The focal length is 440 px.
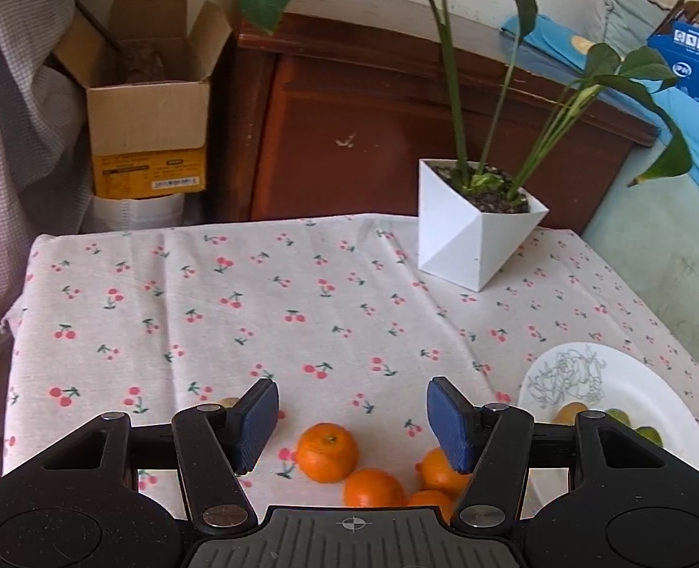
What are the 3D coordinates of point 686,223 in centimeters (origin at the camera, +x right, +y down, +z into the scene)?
(39.9, -7.2, 40.4)

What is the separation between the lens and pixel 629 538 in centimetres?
4.7

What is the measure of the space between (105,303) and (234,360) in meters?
0.094

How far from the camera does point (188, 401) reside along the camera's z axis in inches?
8.71

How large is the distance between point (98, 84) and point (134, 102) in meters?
0.077

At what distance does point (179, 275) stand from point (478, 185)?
9.27 inches

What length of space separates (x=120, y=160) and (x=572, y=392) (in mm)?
472

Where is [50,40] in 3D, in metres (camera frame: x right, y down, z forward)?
(-0.271, -0.219, 0.283)

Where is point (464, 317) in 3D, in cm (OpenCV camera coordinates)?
(8.9, 2.6, 33.4)

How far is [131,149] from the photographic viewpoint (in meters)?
0.384

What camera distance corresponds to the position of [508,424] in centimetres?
9.1

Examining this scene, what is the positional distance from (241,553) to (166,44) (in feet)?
2.222

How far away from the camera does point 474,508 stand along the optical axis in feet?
0.205

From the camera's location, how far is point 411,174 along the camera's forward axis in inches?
14.99

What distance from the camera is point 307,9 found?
0.250 meters

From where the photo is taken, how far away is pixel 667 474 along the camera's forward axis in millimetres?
60

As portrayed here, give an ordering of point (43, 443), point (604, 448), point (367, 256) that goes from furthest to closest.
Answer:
point (367, 256), point (43, 443), point (604, 448)

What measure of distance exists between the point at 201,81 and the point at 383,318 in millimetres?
286

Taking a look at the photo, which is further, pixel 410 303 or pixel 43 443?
pixel 410 303

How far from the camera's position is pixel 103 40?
0.487 m

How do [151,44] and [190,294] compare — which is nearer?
[190,294]

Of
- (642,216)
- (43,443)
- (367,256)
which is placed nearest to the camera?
(43,443)
